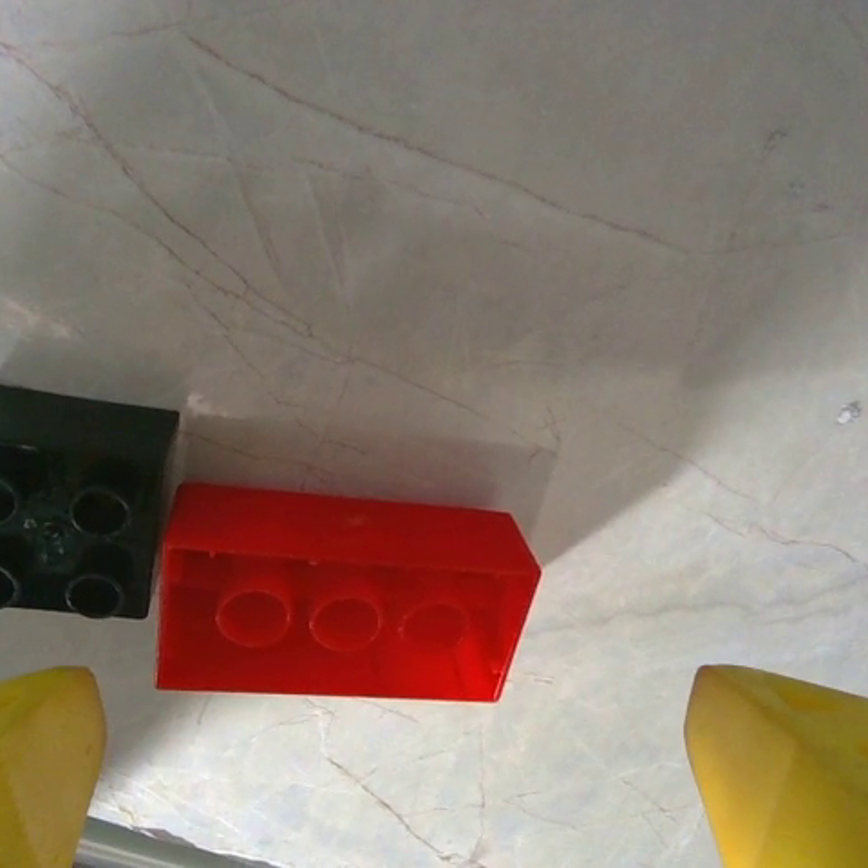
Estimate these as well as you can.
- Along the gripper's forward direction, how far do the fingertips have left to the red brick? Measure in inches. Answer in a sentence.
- The forward distance from the fingertips along the gripper's axis to the red brick is 1.2 in.
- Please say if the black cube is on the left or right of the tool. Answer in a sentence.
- With respect to the fingers, the black cube is located on the left.
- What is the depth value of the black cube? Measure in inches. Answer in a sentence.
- Measured from the camera, the black cube is 4.4 in away.
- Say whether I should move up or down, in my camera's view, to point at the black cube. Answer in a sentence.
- To line up on the black cube, the camera view shows the gripper should go up.
